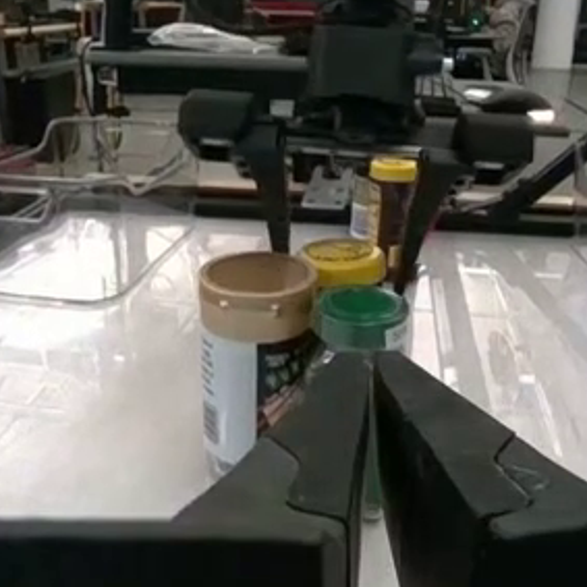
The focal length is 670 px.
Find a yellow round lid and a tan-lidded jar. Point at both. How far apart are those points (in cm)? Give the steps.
Yellow round lid: at (347, 262), depth ~ 33.5 cm
Tan-lidded jar: at (258, 285), depth ~ 31.7 cm
Offset across the image ~ 4.4 cm
Depth offset = 33.5 - 31.7 = 1.8 cm
Distance = sqrt(offset across the image**2 + depth offset**2) = sqrt(4.4**2 + 1.8**2) = 4.8 cm
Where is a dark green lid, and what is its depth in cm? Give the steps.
Position in the image: (359, 324)
Edge pixels: (316, 318), (407, 318)
Span in the image = 407 - 316 = 91 px
Physical span ~ 3.7 cm
Distance = focal length * physical span / span in the image = 670 * 3.7 / 91 = 27.2 cm
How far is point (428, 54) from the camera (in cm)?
32.2
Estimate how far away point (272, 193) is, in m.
0.36
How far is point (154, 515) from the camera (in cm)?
33.6
